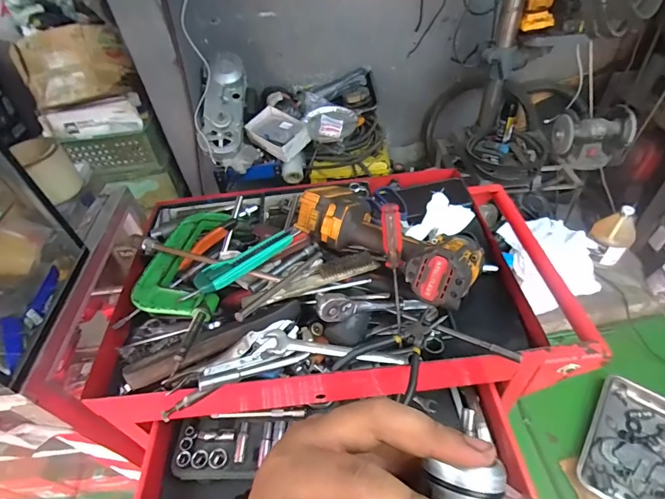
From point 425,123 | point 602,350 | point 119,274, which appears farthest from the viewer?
point 425,123

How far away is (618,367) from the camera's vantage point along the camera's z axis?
147.2cm

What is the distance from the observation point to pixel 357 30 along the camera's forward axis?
1.636 meters

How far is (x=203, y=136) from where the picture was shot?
1387 millimetres

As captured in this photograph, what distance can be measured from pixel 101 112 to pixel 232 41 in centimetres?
58.6

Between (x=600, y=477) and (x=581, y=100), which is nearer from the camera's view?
(x=600, y=477)

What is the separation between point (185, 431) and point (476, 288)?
0.498 metres

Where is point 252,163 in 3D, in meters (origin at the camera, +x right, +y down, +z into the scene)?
(-0.297, -0.317, 1.419)

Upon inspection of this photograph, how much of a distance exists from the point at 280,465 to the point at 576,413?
149.6cm

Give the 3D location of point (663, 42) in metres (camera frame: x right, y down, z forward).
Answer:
(1.155, -0.722, 1.340)

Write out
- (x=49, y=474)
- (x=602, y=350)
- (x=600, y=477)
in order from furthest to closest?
(x=600, y=477), (x=49, y=474), (x=602, y=350)

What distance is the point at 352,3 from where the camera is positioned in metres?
1.550

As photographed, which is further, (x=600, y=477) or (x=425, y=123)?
(x=425, y=123)

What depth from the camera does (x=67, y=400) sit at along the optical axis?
52.1cm

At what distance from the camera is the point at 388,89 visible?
1819mm

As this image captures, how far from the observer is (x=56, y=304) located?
0.519 meters

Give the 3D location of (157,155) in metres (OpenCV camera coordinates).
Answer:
(-0.666, -0.358, 1.461)

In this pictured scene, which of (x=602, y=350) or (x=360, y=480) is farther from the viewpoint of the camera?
(x=602, y=350)

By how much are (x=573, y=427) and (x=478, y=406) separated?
3.201 ft

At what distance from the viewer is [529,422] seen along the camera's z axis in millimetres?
1350

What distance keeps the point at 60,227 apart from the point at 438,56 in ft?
5.379

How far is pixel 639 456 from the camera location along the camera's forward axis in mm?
1236

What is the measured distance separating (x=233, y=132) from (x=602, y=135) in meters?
1.359
